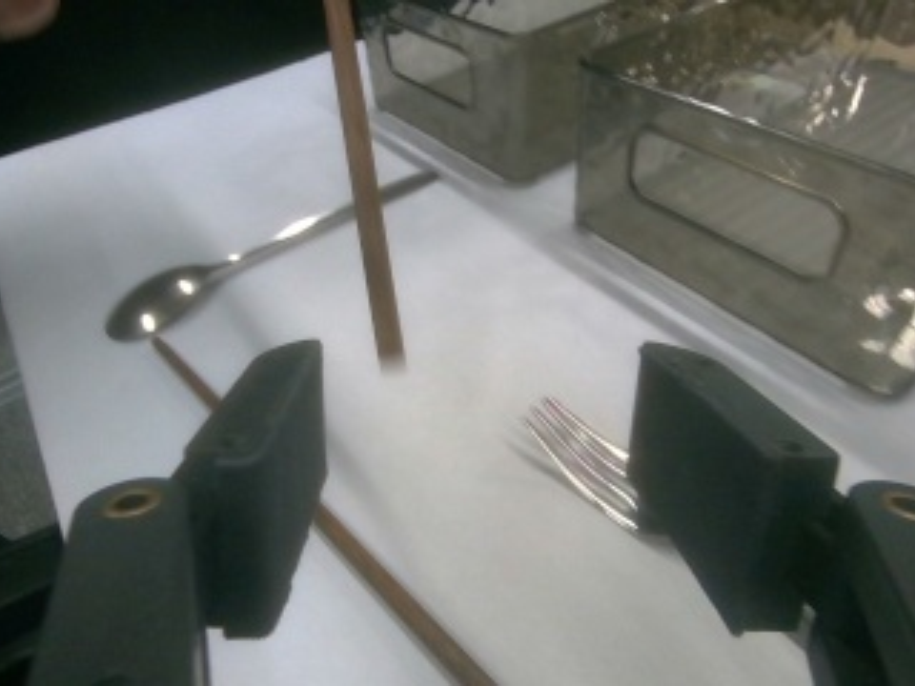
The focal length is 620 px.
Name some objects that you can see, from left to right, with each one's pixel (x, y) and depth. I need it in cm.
- silver spoon: [164, 298], 28.2 cm
- clear plastic bin: [490, 81], 29.9 cm
- silver fork: [596, 467], 20.2 cm

